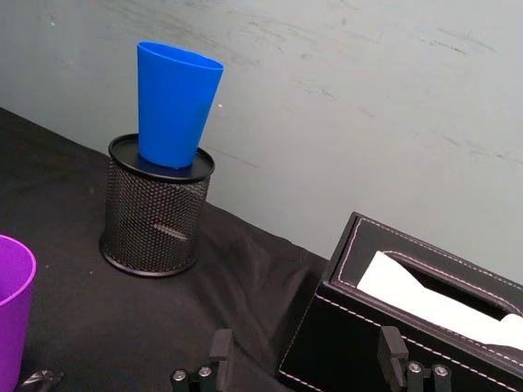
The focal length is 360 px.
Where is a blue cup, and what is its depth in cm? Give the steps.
Location: (177, 78)
Opposite edges: (138, 96), (205, 118)
Size in the image = √((205 − 138)² + (118 − 96)²) = 71 px
Real size ≈ 5.1 cm
Distance from the camera = focal length × real size ÷ size in the image = 360 × 5.1 ÷ 71 = 25.9 cm
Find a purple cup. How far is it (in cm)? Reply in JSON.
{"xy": [10, 261], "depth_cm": 19.0}
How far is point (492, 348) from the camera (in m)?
0.21
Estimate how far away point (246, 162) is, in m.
0.74
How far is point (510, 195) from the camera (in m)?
0.61
